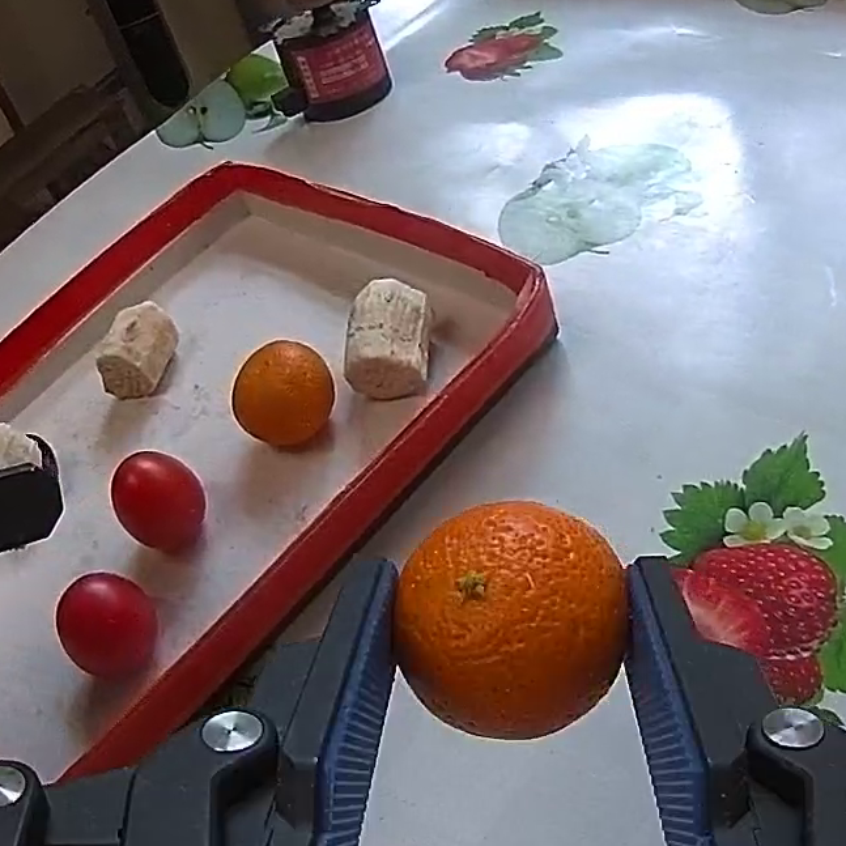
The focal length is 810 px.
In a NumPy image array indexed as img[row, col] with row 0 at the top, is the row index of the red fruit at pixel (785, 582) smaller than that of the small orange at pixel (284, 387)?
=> No
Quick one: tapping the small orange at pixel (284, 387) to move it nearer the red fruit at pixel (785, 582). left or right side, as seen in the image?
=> Left
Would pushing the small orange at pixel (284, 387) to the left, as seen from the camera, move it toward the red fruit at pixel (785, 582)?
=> No
